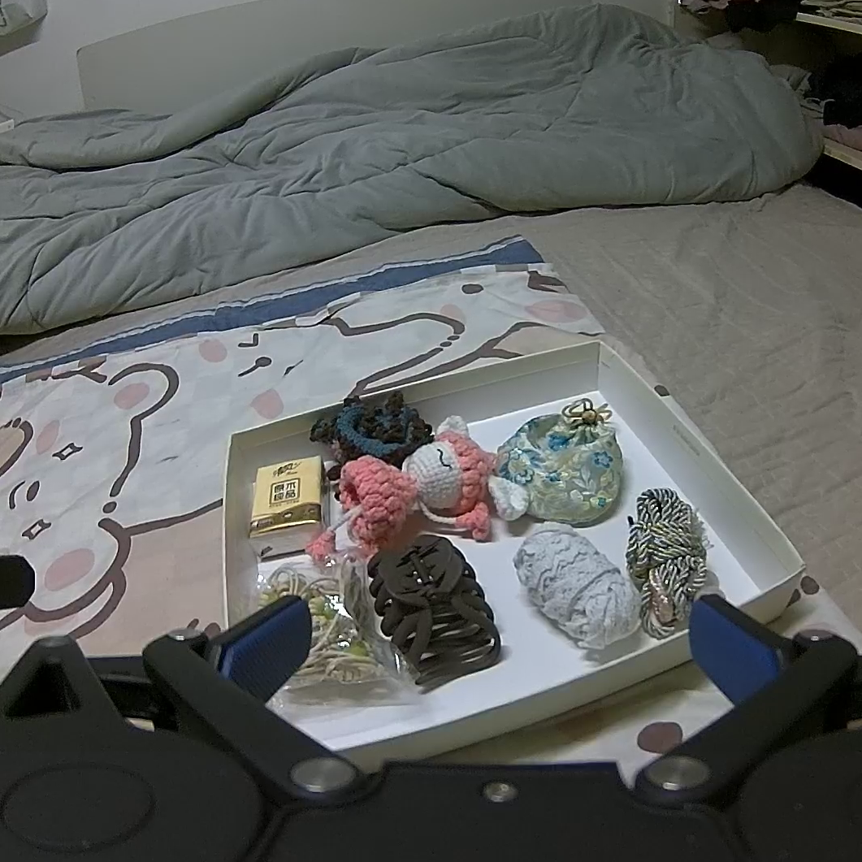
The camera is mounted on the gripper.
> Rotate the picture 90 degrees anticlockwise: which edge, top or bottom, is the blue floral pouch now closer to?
Top.
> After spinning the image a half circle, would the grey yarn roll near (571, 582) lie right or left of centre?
Left.
